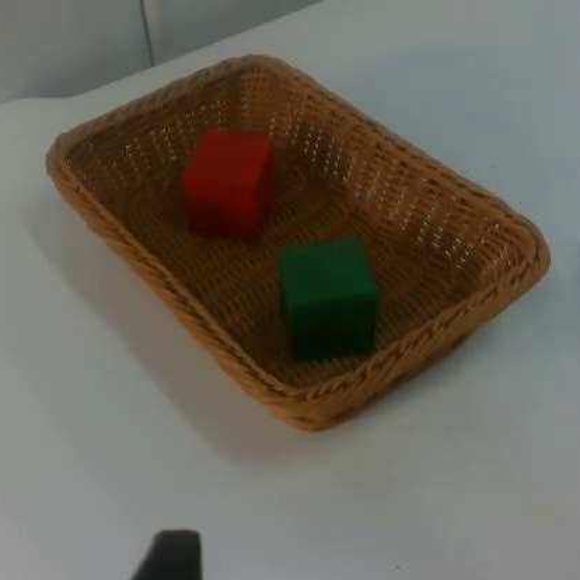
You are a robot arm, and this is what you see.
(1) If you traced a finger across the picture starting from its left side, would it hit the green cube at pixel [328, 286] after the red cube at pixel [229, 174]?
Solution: yes
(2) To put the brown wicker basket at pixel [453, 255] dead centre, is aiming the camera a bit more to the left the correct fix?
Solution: no
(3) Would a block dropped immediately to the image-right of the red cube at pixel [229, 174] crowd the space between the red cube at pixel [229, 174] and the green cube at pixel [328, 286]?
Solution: yes
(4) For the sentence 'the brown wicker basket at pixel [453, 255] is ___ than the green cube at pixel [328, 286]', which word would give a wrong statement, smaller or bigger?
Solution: smaller
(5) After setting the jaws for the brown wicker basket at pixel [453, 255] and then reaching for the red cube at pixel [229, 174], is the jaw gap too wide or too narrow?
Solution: too wide
